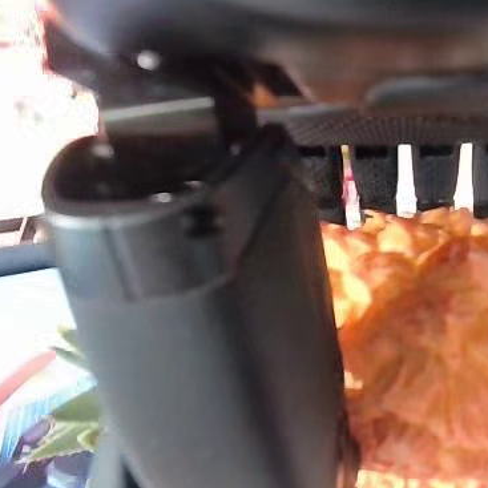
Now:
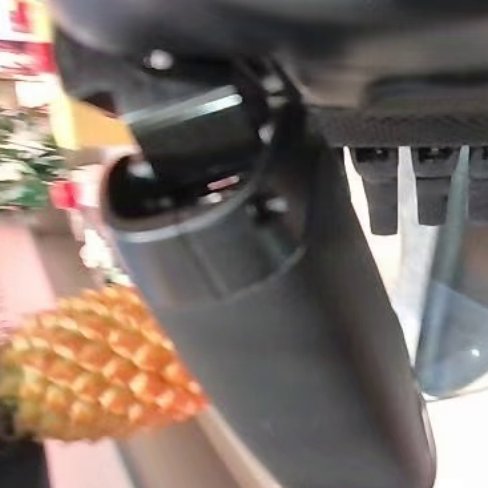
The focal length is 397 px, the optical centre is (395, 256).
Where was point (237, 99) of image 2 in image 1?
moved
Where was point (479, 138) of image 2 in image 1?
on the gripper
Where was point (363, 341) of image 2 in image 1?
on the gripper
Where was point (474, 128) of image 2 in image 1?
on the gripper
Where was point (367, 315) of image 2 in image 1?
on the gripper
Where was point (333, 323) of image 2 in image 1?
on the gripper
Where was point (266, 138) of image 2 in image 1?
on the gripper
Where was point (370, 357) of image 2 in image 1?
on the gripper
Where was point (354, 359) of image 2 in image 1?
on the gripper
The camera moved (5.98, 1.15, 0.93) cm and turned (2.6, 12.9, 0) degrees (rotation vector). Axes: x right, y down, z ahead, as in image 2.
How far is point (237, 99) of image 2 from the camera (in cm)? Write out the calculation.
In image 1: it moved, so can't triangulate
Depth by eye ≈ 4.8 cm
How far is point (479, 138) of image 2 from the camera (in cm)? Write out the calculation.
In image 1: it moves with the camera, so can't triangulate
Depth by eye ≈ 7.1 cm
